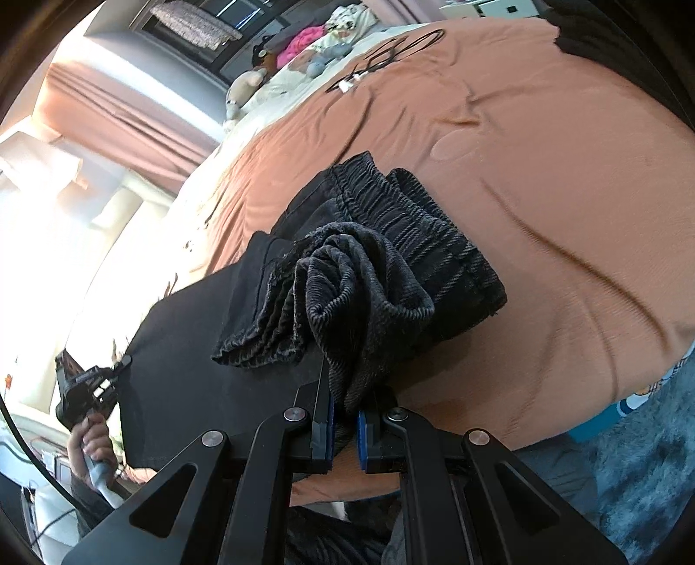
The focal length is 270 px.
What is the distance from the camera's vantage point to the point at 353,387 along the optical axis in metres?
0.085

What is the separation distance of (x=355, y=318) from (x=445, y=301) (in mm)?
40

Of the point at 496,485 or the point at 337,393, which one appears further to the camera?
the point at 337,393

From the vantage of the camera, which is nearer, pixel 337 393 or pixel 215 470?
pixel 215 470

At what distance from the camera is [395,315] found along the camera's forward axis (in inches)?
3.06

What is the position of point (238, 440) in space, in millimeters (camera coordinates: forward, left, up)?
(65, 30, -41)

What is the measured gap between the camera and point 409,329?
0.080m

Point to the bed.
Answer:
(565,196)

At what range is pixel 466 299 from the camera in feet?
0.326

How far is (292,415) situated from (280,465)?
0.72 inches

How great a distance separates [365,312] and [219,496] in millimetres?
66

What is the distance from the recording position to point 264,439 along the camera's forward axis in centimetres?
6.3

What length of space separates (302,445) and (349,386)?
0.084 ft

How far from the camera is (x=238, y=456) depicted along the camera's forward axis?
0.195ft

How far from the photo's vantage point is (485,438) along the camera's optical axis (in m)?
0.061

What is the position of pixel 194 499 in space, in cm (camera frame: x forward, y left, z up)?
(4.1, 3.2, -4.4)

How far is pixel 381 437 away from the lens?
0.068m
